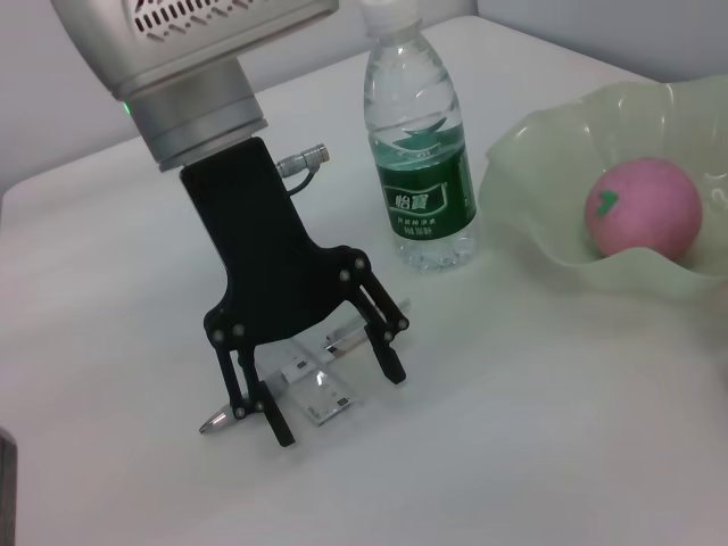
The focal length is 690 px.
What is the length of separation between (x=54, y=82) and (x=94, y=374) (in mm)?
411

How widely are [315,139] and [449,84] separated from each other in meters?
0.29

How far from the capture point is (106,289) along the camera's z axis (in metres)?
0.55

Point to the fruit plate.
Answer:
(535, 243)

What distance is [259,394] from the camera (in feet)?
1.16

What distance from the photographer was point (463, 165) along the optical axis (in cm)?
43.1

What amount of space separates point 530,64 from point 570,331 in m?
0.40

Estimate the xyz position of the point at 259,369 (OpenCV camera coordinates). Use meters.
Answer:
(-0.069, 0.058, 0.425)

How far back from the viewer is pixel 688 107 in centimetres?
47.9

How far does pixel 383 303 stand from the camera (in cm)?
34.3

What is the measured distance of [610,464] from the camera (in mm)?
321

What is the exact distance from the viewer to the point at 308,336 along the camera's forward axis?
44.4cm

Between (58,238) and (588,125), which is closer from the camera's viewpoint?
(588,125)

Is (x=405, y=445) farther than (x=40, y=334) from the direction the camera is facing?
No

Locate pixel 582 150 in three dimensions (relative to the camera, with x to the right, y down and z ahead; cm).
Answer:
(15.0, -8.8, 49.1)

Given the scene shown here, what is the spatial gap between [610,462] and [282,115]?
541 mm

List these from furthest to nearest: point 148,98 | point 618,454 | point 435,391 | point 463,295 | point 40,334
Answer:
point 40,334
point 463,295
point 435,391
point 618,454
point 148,98

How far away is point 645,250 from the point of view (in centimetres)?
34.4
